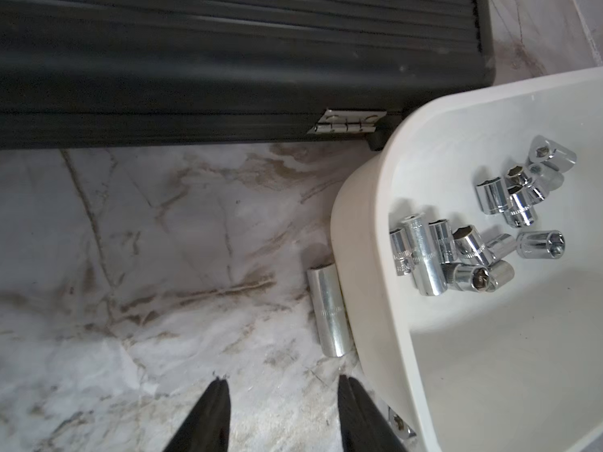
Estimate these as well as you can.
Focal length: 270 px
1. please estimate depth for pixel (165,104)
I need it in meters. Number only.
0.095
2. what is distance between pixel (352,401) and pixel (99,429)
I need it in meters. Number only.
0.125
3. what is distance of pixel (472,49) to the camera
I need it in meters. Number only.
0.128
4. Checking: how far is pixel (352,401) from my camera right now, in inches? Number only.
3.1
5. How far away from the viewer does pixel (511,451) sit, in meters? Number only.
0.133
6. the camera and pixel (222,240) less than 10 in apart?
yes
